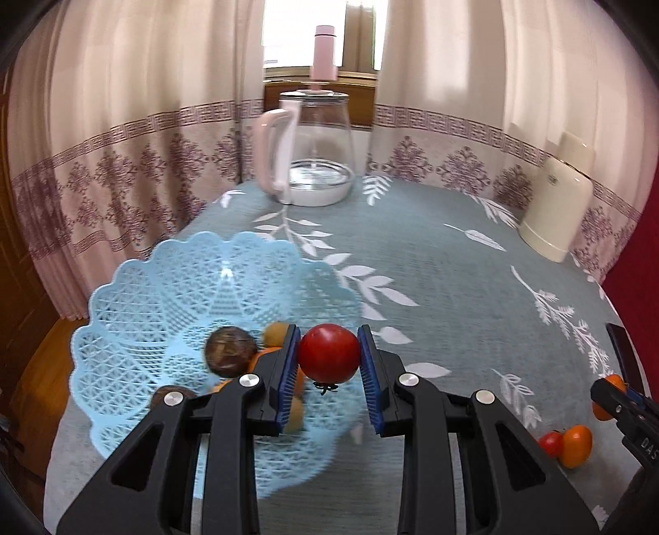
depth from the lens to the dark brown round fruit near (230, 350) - 161 mm
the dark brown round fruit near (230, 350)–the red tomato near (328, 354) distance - 93 mm
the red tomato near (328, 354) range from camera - 101 mm
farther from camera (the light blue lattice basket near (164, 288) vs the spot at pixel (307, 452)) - the light blue lattice basket near (164, 288)
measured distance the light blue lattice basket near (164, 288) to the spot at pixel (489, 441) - 244 mm
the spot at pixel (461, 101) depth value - 432 mm
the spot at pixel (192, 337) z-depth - 191 mm
